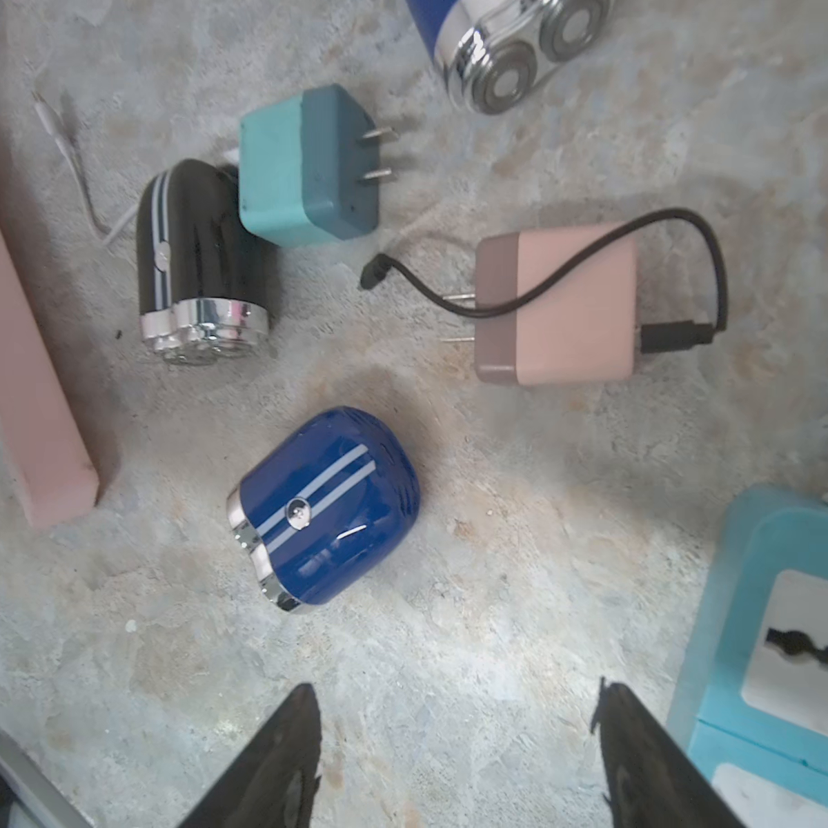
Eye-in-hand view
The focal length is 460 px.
Operator: Need the left-right offset of the brownish adapter at pixel (567, 337) wrt the fingertips.
A: 3.1 centimeters to the left B: 3.1 centimeters to the right
Robot: B
Operator: Need the left-right offset of the pink power strip at pixel (52, 467) wrt the fingertips.
A: 20.4 centimeters to the right B: 20.4 centimeters to the left
Robot: B
Operator: Seen from my wrist camera, is the brownish adapter at pixel (567, 337) above or below my line, and how far?
A: 5.2 centimeters up B: 5.2 centimeters down
Robot: A
Operator: Approach-axis distance from fingertips to the pink power strip at pixel (52, 467), please.
A: 6.7 centimeters B: 13.8 centimeters
Robot: B
Operator: Would the brownish adapter at pixel (567, 337) remain out ahead of the end effector after it moves 10 centimeters forward?
A: No B: Yes
Robot: A
